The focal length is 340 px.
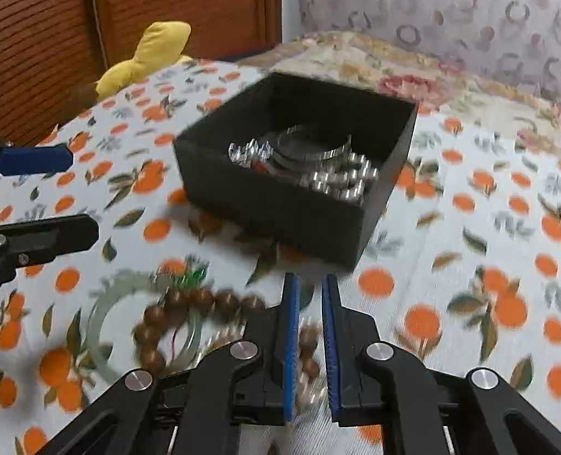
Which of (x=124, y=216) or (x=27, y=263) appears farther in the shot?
(x=124, y=216)

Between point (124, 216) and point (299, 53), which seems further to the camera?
point (299, 53)

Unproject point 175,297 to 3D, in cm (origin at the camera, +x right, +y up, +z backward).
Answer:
(-5.6, -3.7, -17.2)

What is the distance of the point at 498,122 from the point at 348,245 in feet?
3.231

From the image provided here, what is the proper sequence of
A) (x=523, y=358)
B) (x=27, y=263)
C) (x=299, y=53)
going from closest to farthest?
(x=27, y=263) → (x=523, y=358) → (x=299, y=53)

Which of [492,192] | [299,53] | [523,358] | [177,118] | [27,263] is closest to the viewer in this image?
[27,263]

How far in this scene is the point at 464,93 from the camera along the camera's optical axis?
38.67 inches

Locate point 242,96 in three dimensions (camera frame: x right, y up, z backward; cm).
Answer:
(-3.1, 10.0, -24.5)

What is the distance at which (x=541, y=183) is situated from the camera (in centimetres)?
24.1

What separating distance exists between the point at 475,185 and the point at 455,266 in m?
0.092

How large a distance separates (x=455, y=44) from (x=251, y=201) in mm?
2011

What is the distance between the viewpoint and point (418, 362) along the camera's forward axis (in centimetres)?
7.2

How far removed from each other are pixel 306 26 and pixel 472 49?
1124mm

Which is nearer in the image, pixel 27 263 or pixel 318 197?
pixel 27 263

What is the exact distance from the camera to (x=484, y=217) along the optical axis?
220 millimetres

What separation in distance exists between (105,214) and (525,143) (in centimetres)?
102.8

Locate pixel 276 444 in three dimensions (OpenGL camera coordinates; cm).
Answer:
(-0.4, -10.1, -13.4)

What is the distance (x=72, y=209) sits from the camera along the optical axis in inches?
9.77

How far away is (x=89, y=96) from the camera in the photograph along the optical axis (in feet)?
1.680

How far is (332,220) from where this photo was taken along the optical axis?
0.172 m

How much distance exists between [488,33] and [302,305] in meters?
2.023

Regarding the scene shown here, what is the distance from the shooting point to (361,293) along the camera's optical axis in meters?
0.187

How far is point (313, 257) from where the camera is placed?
0.674 feet
